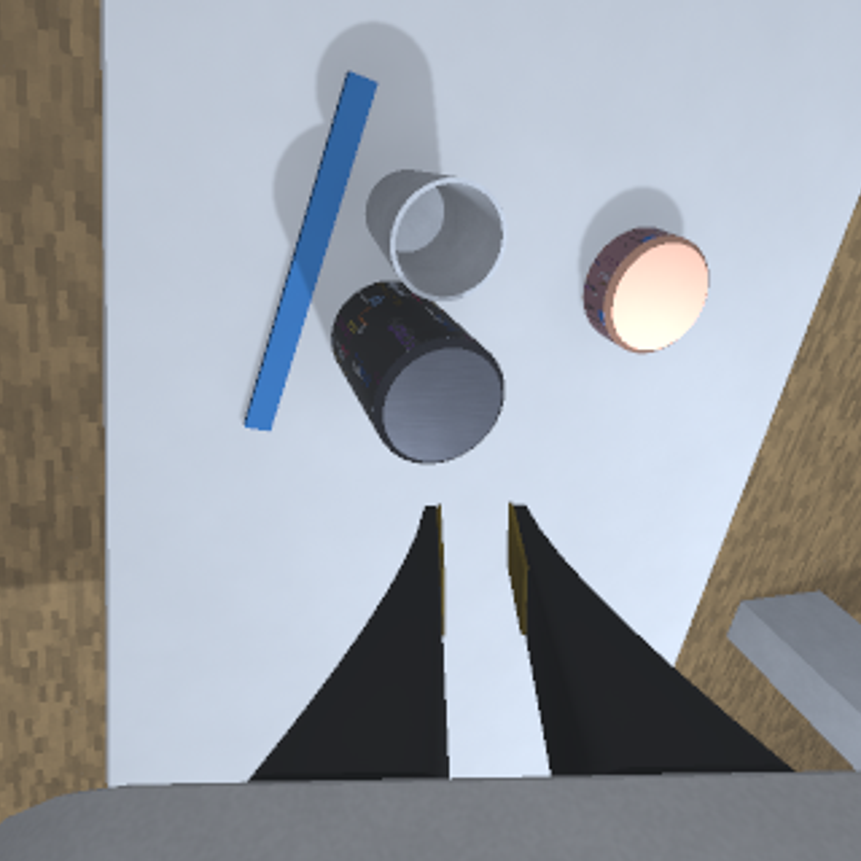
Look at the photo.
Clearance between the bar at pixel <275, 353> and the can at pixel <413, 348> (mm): 19
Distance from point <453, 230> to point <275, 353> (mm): 133
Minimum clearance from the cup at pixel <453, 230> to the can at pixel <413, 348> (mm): 10
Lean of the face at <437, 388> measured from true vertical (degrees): 90
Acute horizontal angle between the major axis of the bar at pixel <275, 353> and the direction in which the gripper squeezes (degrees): 68
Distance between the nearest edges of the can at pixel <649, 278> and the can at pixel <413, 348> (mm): 109
